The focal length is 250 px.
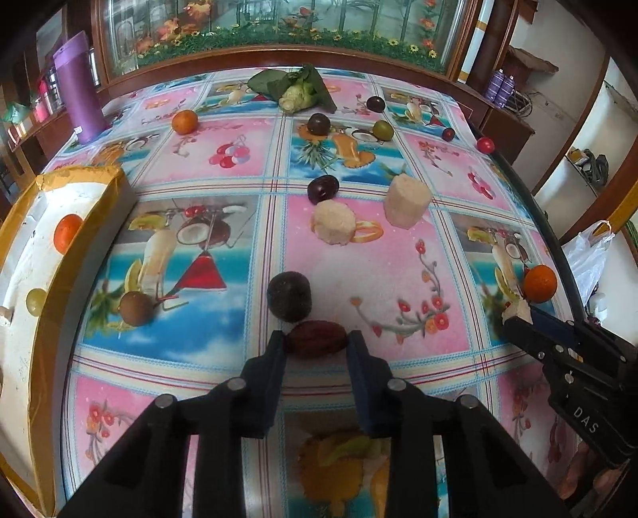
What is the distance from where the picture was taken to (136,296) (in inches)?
4.37

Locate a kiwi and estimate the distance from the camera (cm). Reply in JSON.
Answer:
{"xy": [136, 308], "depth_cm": 10.9}

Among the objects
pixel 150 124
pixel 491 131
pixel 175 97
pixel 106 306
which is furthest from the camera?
pixel 491 131

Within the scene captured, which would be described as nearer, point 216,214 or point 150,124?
point 216,214

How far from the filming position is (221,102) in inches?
11.03

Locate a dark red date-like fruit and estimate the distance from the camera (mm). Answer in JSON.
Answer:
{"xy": [317, 338], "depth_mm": 114}

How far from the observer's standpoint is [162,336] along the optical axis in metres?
0.120

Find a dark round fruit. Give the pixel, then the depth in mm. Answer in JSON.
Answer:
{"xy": [290, 296], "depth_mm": 122}

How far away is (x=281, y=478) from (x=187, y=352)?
8.5 centimetres

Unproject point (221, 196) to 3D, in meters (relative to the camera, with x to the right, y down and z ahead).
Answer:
(-0.074, -0.062, 0.176)

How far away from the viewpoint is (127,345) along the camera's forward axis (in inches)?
4.45

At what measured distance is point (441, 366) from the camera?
0.129m

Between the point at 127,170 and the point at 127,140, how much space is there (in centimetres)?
9.6

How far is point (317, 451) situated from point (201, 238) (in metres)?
0.150

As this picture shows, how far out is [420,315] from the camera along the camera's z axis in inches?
5.71

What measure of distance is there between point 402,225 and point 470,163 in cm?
21.0

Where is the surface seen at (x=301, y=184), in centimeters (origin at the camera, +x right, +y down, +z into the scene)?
(-1.1, -7.3, 19.1)

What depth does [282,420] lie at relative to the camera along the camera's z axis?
4.25 inches

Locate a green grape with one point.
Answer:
[35, 301]

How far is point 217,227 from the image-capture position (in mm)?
161

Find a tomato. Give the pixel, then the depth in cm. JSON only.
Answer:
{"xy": [486, 145], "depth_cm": 28.3}

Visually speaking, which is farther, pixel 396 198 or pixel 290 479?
pixel 396 198

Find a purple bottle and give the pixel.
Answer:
(78, 89)
